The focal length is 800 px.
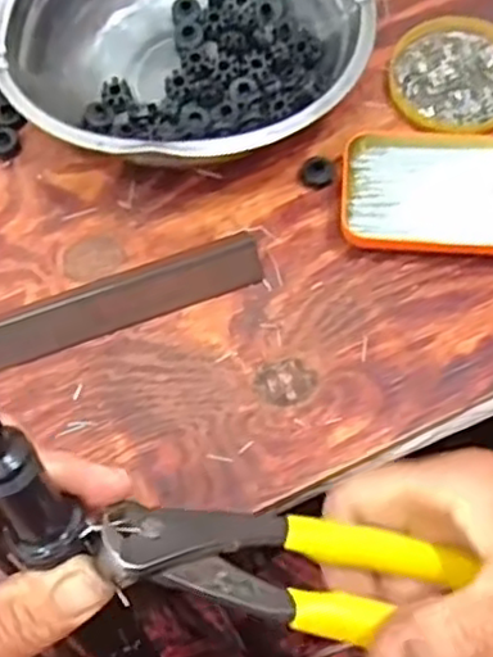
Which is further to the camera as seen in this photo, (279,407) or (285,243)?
(285,243)

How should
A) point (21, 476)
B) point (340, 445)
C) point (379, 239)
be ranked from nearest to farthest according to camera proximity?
point (21, 476), point (340, 445), point (379, 239)

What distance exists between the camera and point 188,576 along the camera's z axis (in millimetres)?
230

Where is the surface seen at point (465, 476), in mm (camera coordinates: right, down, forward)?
(70, 48, 261)

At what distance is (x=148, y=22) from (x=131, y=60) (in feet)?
0.10

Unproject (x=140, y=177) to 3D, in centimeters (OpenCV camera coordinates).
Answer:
(-6.7, -9.5, 51.2)

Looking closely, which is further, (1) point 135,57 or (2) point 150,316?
(1) point 135,57

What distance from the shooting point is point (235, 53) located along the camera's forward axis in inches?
20.95

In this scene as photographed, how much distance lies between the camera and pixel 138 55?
545 mm

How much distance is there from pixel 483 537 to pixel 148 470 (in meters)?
0.22

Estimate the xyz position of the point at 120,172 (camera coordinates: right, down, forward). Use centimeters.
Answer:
(-8.1, -9.8, 51.4)

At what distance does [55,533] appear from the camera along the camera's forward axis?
0.747 feet

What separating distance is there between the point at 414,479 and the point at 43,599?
12.5cm

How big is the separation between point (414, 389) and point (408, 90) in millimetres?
202

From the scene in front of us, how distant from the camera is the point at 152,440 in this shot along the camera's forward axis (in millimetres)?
436

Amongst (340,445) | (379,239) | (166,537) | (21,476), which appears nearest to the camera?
(21,476)

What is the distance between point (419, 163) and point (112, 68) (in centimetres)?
20.8

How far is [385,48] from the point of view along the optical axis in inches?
21.73

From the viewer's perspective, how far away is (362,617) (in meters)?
0.24

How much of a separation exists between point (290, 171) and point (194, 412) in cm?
16.8

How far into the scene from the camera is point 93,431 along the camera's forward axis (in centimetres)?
43.8

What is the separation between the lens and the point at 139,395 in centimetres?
44.8

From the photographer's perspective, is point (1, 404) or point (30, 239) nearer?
point (1, 404)
